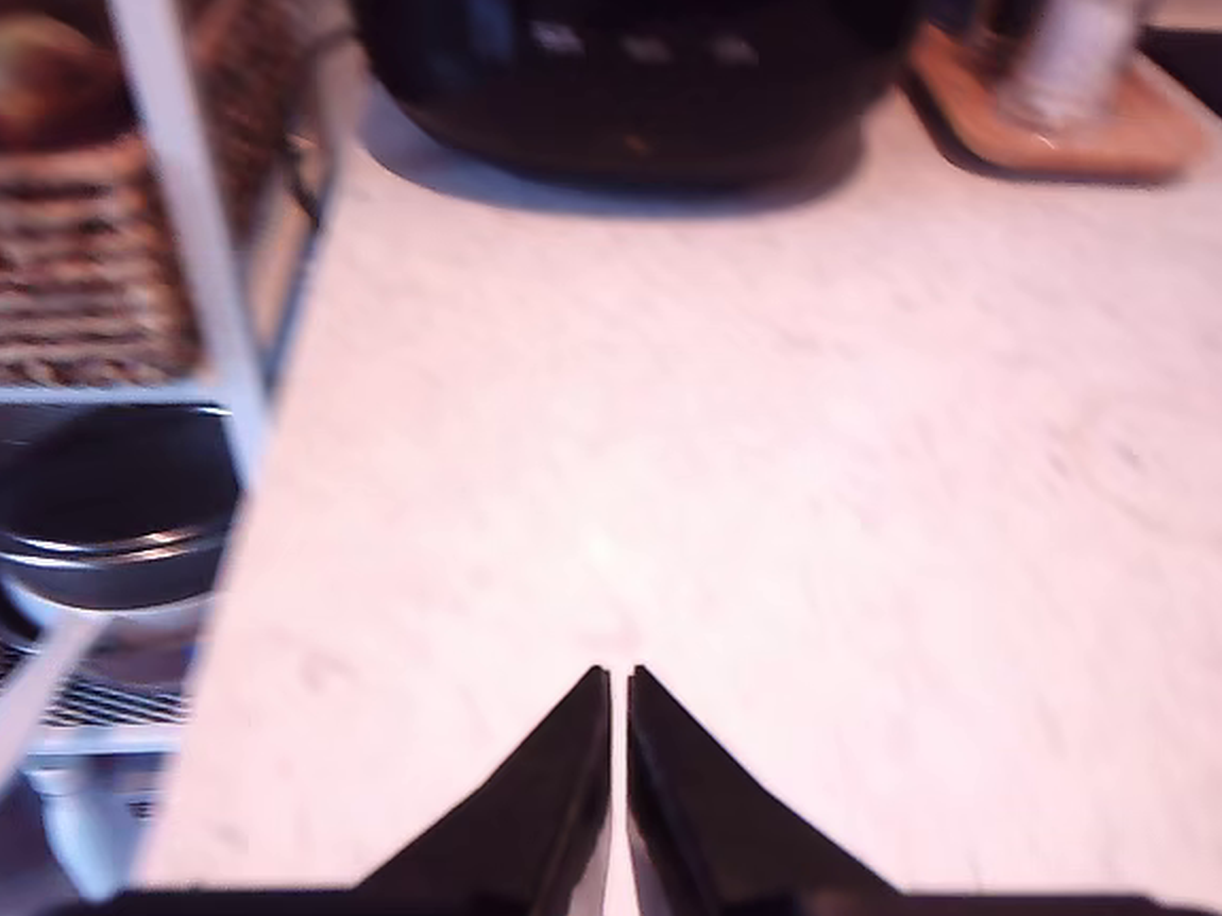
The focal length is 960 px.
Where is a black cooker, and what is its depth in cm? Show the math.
Position in the image: (634, 77)
Opposite edges: (385, 85), (887, 85)
Size in pixels = 887 - 385 = 502 px
True size ≈ 19.8 cm
Depth = focal length * true size / size in pixels = 960 * 19.8 / 502 = 37.9 cm
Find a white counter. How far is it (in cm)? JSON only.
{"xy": [759, 511], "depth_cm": 28.2}
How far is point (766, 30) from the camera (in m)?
0.34
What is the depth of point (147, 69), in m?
0.35
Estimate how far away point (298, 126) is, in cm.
58.9
